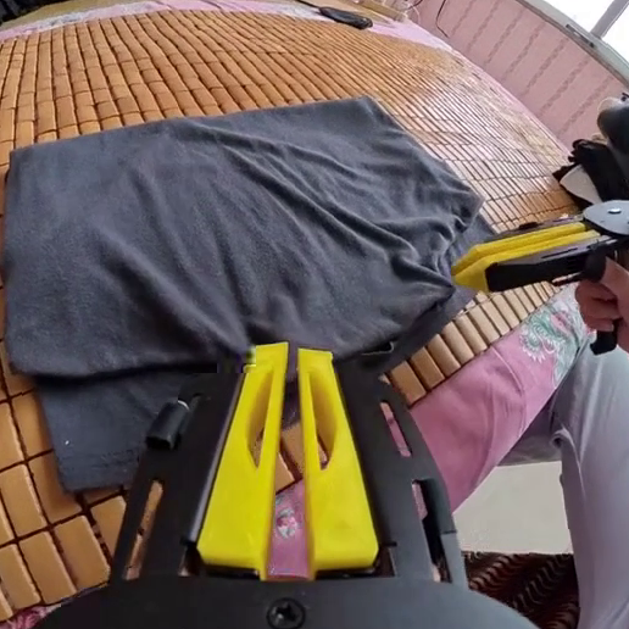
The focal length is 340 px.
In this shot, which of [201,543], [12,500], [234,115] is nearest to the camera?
[201,543]

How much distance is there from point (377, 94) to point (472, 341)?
0.498m

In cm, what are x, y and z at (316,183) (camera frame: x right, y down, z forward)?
(0.3, -13.9, 35.1)

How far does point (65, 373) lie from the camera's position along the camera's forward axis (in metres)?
0.179

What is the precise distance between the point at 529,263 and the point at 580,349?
0.374 meters

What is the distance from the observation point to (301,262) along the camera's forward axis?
29.0 cm

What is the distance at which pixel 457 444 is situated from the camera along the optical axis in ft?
0.873

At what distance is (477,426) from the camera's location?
28.1 cm

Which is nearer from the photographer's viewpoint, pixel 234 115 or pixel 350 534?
pixel 350 534

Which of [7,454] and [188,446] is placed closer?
[188,446]

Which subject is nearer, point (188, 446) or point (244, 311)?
point (188, 446)

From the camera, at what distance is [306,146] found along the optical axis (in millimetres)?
383

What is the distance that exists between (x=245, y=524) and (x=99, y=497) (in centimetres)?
16.7

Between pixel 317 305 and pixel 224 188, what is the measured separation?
145 mm

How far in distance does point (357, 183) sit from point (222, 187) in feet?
0.500

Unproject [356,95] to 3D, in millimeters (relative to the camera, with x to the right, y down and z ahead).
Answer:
(74, -376, 526)

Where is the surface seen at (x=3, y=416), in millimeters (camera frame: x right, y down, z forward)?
(-202, 61, 160)

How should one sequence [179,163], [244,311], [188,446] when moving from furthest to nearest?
[179,163]
[244,311]
[188,446]

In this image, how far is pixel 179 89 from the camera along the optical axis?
396 millimetres

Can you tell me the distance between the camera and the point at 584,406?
1.289 ft

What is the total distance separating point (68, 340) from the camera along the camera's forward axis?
0.631 ft

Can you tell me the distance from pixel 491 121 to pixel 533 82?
1.158 meters

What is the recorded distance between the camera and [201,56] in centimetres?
45.9
